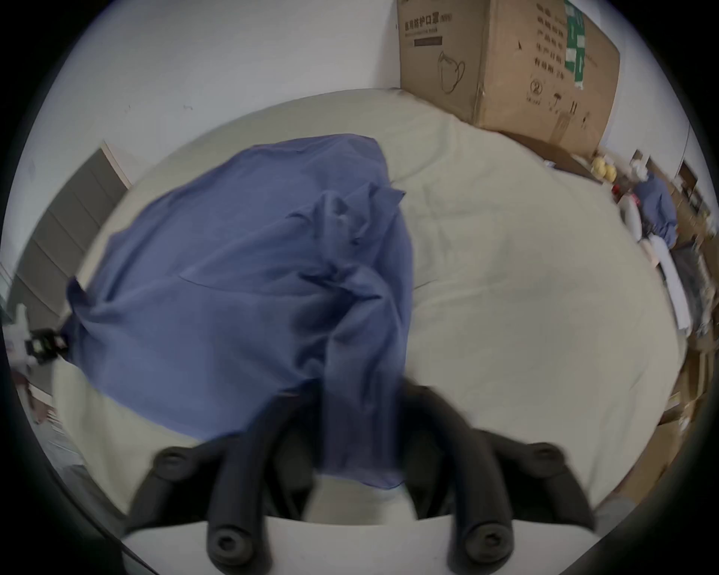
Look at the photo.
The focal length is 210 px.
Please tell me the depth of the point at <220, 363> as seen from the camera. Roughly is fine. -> approximately 6 inches
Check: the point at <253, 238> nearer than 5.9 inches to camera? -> no
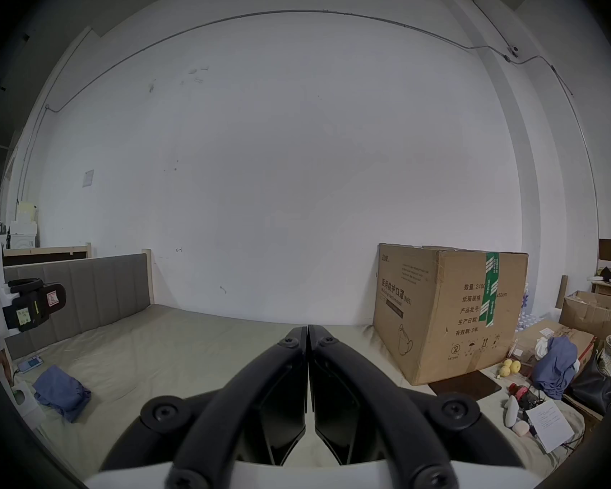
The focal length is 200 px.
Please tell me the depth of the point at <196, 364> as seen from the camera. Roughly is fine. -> approximately 25 inches
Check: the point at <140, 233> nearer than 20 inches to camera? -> no
